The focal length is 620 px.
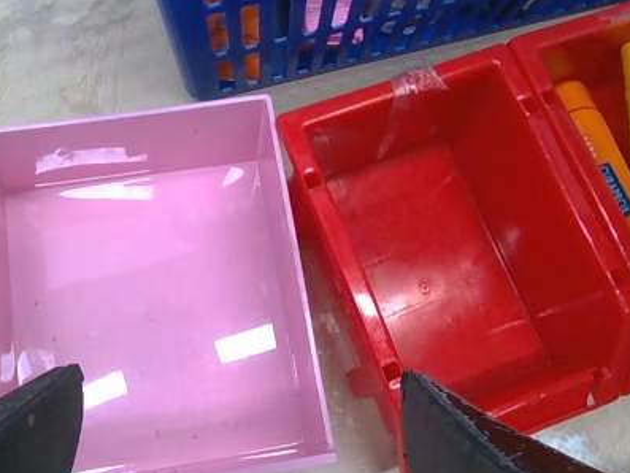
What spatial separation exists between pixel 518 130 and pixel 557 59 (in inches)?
1.97

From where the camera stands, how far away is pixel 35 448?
0.111m

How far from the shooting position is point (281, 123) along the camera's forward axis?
285mm

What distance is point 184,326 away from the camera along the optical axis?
12.65 inches

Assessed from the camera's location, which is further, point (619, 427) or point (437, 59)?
point (437, 59)

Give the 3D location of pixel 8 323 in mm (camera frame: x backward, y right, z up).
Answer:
(-303, -157, -44)

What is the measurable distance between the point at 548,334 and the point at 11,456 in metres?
0.295

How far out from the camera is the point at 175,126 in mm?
297

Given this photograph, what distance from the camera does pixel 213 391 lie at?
0.313 metres

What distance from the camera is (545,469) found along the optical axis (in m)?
0.087

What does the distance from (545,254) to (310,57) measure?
6.46 inches

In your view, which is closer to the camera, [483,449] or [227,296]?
[483,449]

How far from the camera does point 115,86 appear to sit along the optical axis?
0.362 m

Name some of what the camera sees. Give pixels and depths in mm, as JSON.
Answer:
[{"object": "pink box", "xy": [138, 296], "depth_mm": 323}]

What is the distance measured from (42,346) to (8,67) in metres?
0.168

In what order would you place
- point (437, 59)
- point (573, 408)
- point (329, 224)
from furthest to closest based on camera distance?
point (437, 59) > point (573, 408) > point (329, 224)

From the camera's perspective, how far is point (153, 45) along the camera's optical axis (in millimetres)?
373

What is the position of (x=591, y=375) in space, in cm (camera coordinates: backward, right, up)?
(-30.1, 13.2, -6.7)
